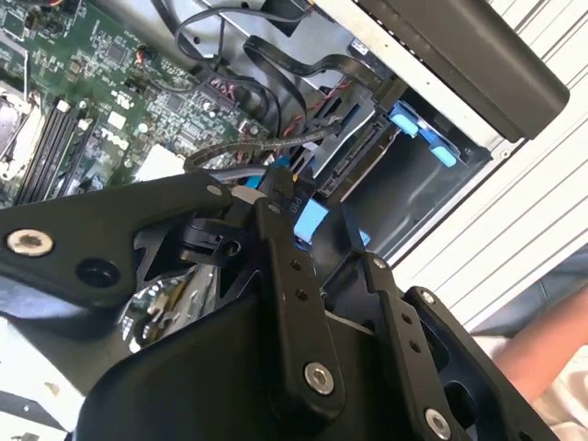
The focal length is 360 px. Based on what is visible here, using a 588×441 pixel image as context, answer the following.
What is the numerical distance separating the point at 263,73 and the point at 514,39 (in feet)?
0.659

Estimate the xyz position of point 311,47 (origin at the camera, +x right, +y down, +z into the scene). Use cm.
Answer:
(1.2, -11.0, 23.0)

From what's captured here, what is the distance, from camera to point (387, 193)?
0.282m

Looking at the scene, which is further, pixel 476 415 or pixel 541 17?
pixel 541 17

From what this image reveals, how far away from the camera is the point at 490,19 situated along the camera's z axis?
0.553ft

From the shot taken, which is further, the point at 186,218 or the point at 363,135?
the point at 363,135

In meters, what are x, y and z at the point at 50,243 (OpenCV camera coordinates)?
(-0.044, 0.004, 0.065)

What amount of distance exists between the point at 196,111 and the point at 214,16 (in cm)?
7.9

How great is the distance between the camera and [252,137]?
338mm

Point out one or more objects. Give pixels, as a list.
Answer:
- black labelled connector (296, 202)

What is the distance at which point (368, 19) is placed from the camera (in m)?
0.163

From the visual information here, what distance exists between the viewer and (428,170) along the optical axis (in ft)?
0.834

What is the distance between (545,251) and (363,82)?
411mm

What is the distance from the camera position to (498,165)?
0.657 feet

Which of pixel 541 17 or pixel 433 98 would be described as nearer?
pixel 433 98

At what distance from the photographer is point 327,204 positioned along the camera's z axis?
8.97 inches

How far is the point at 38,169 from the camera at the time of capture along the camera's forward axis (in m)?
0.338

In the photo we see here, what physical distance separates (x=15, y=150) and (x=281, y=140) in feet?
0.925
